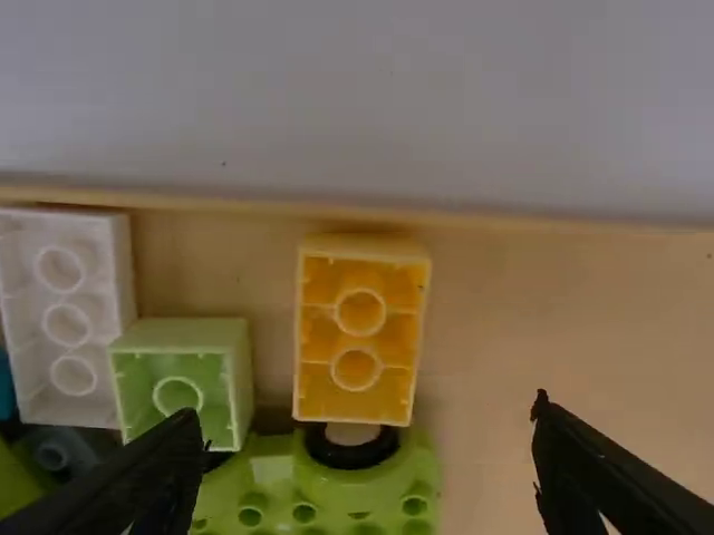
Prompt: If the image were rotated 180 degrees in its own plane, which side of the yellow block seen at (363, 283) would the pale green block seen at (172, 362) be on, right or left?
Response: right

Prompt: Sorting the image centre and the pale green block seen at (172, 362) by x descending, which comes first, the object or the centre?
Response: the centre

